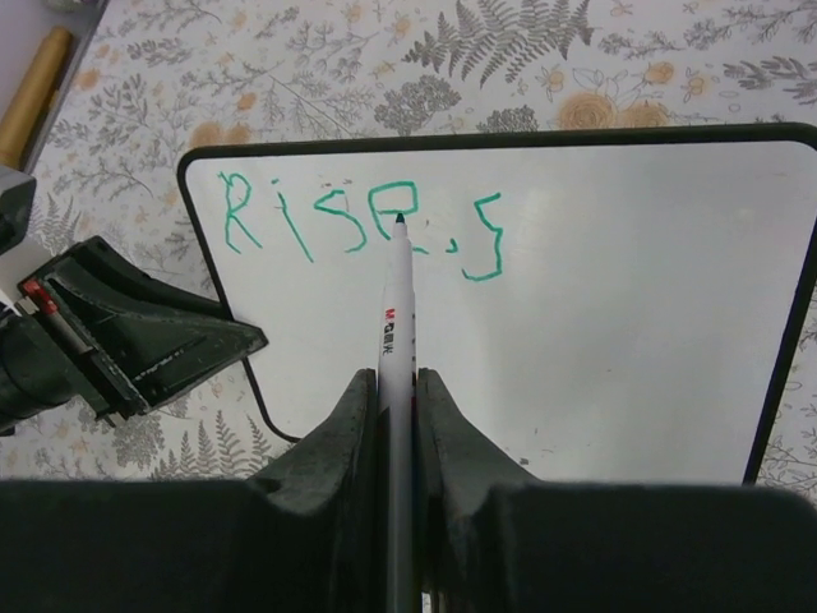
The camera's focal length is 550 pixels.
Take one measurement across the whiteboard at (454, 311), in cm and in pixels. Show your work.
Actual size ≈ 29.2 cm
Edge pixels: (235, 318), (804, 302)
Apparent size = √((804 - 235)² + (318 - 302)²) = 569 px
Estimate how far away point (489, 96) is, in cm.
43.7
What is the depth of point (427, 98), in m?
0.458
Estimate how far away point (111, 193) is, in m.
0.576
